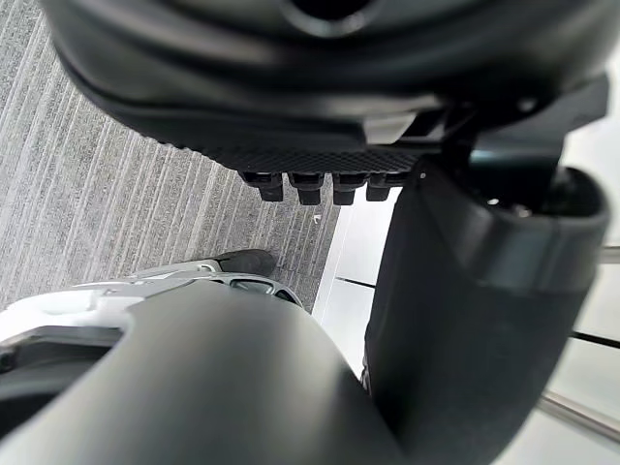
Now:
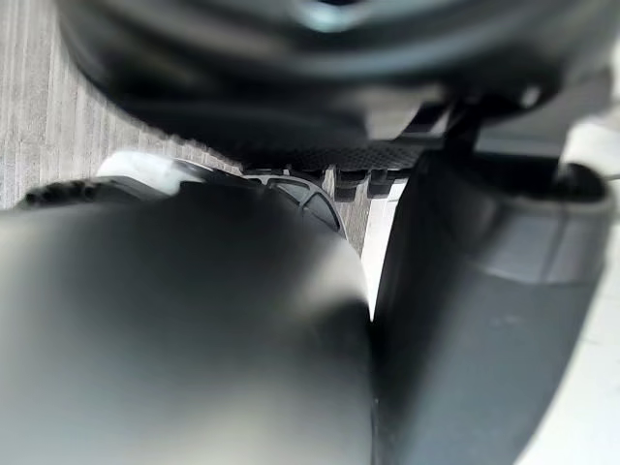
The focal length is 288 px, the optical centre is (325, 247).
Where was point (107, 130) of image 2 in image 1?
[59, 173]
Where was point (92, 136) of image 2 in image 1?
[42, 176]
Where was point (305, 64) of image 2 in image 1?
moved
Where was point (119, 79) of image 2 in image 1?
on the gripper
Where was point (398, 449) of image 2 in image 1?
out of view
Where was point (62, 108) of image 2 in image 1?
[18, 145]
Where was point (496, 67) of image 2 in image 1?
on the gripper
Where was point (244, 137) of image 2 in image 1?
on the gripper
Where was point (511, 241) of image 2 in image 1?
moved
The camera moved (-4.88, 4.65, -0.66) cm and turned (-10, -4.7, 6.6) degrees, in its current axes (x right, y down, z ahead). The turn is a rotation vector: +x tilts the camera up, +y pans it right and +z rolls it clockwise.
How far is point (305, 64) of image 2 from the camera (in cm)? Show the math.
In image 1: it moved, so can't triangulate
Estimated depth ~ 4.2 cm
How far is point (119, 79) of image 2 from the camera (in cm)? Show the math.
In image 1: it moves with the camera, so can't triangulate
Estimated depth ~ 4.9 cm
